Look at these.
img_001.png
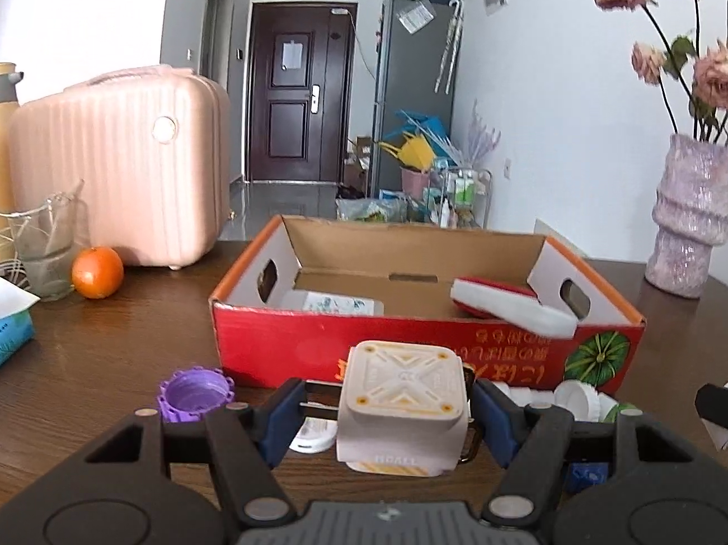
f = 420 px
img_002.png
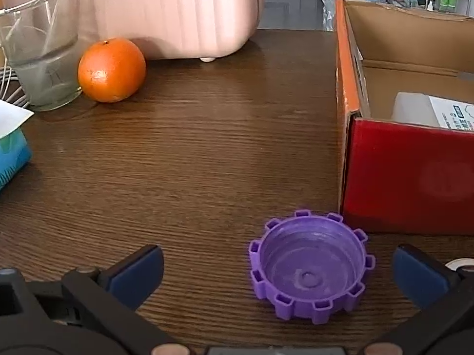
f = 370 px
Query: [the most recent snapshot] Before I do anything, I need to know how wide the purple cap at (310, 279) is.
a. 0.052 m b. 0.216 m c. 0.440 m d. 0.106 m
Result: a. 0.052 m
